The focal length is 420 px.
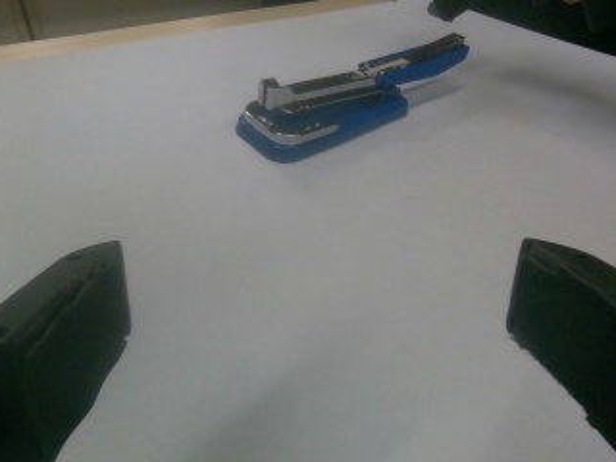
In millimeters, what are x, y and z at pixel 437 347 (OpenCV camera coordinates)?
(55, 49, 181)

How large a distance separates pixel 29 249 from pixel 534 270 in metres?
0.203

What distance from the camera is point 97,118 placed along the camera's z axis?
276mm

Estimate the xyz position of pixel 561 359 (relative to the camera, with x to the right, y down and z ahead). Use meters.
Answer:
(0.048, 0.024, 0.082)

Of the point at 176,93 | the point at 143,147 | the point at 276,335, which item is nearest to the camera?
the point at 276,335

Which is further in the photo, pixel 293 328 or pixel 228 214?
pixel 228 214

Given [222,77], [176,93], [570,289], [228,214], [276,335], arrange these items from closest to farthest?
[570,289] → [276,335] → [228,214] → [176,93] → [222,77]

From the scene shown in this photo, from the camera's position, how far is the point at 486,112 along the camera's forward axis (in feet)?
1.166

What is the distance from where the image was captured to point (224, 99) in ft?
1.042

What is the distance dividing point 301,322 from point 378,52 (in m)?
0.334

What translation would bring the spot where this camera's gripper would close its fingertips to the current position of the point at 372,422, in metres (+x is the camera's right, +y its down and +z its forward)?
(0.022, 0.062, 0.039)

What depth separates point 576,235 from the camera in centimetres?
25.2

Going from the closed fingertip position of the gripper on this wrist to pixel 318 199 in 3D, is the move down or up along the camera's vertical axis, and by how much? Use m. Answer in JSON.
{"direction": "up", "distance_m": 0.026}

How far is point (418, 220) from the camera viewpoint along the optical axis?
24.1 cm

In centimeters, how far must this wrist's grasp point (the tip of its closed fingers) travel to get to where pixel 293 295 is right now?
8.0

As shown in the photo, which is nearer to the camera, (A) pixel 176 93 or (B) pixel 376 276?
(B) pixel 376 276

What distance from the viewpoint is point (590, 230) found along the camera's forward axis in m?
0.257

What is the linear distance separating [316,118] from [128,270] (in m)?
0.158

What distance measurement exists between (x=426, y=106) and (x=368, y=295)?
21.3cm

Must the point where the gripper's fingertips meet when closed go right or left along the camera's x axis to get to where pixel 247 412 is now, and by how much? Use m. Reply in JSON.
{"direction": "left", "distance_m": 0.023}

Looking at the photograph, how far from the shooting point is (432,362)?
175 mm

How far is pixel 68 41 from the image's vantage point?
418mm

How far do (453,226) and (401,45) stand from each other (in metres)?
0.281

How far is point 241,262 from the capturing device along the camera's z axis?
0.656 feet

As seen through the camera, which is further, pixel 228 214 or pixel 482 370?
pixel 228 214

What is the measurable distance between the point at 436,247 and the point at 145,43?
322 mm

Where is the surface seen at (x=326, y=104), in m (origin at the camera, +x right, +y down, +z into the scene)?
(0.012, -0.084, 0.281)
